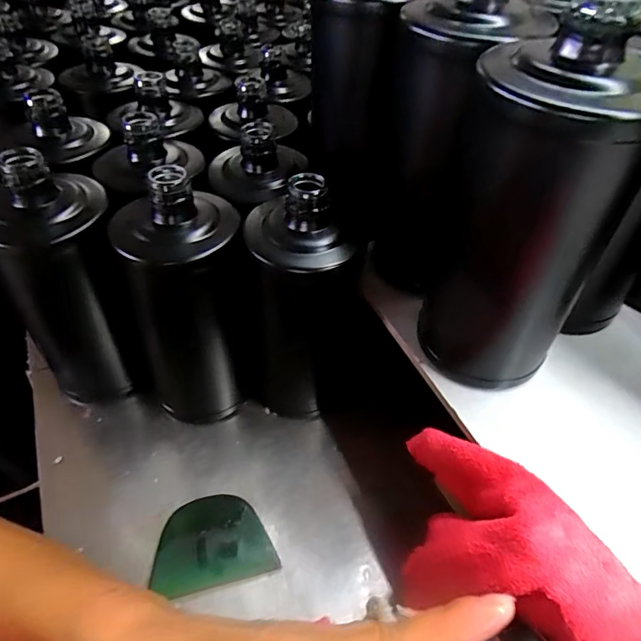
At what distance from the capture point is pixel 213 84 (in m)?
0.445

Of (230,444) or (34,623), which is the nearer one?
(34,623)

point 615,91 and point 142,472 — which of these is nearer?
point 615,91

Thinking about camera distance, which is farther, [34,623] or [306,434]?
[306,434]

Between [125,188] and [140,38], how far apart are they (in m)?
0.296

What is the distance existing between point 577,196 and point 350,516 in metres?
0.260

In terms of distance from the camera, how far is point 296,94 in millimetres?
454

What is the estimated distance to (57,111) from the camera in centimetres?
34.7

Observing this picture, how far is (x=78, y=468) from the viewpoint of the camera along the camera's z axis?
0.358 m

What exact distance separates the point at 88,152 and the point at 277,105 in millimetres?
177

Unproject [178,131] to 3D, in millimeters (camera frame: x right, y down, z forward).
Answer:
(-117, -156, 381)

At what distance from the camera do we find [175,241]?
10.89 inches

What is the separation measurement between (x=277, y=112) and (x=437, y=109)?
23.5 cm

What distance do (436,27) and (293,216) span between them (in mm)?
125

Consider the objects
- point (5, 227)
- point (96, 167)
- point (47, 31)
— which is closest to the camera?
point (5, 227)

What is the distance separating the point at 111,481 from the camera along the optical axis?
1.148ft

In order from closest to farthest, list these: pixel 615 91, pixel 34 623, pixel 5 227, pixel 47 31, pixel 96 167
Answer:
pixel 615 91 → pixel 34 623 → pixel 5 227 → pixel 96 167 → pixel 47 31

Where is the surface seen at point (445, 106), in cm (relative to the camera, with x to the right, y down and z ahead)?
(6.6, -11.3, 24.1)

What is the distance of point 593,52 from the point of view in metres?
0.170

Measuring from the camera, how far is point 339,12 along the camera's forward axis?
277 millimetres

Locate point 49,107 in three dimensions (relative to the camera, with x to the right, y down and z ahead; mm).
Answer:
(-202, -160, 347)

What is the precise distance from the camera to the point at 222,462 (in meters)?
0.360

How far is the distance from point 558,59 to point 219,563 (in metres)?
0.332
